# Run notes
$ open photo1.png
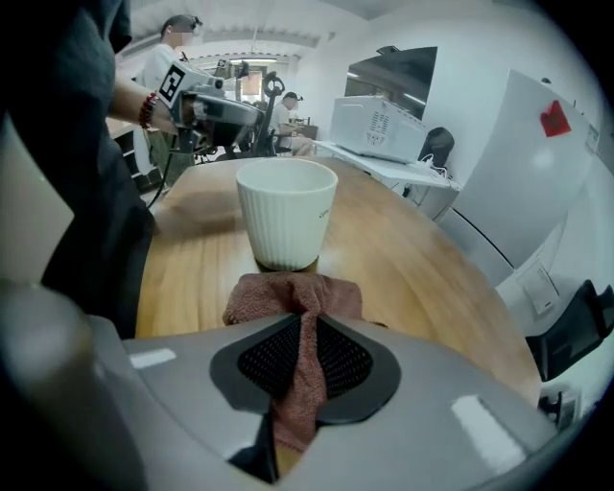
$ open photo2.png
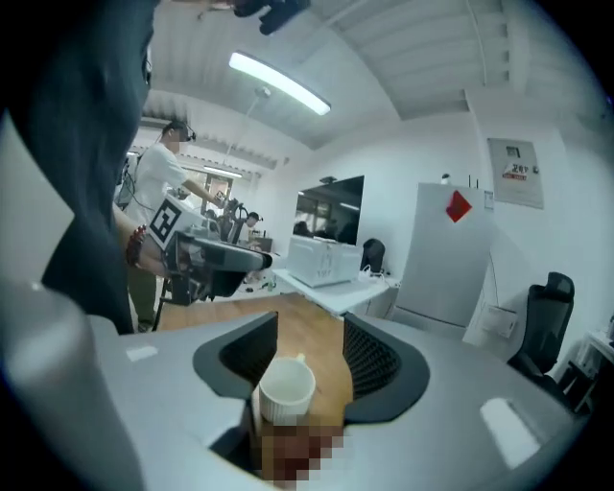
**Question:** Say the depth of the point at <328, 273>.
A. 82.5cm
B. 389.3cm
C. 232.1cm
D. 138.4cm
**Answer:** A. 82.5cm

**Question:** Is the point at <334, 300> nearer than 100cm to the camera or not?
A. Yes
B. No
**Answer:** A. Yes

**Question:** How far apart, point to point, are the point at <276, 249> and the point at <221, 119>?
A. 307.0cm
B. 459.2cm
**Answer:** A. 307.0cm

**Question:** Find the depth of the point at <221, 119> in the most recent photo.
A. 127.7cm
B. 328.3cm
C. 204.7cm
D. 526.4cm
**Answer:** C. 204.7cm

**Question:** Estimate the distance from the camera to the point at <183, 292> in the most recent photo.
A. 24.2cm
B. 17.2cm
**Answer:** B. 17.2cm

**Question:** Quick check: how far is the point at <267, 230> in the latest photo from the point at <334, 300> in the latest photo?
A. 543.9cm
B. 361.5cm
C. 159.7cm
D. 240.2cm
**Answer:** B. 361.5cm

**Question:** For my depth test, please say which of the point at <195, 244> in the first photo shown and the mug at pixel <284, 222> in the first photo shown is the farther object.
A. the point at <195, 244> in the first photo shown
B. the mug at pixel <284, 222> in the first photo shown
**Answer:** A. the point at <195, 244> in the first photo shown

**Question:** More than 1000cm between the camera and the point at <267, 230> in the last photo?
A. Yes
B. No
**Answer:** B. No

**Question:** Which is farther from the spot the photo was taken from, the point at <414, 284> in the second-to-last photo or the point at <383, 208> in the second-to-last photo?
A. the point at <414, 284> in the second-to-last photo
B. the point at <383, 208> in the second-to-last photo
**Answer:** B. the point at <383, 208> in the second-to-last photo

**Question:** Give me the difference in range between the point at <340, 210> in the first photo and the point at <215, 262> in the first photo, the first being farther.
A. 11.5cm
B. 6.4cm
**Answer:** A. 11.5cm

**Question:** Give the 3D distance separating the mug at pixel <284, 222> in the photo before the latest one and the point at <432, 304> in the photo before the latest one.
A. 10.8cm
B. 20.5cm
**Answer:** B. 20.5cm

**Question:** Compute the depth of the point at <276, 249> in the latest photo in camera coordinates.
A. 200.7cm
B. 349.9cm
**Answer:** B. 349.9cm

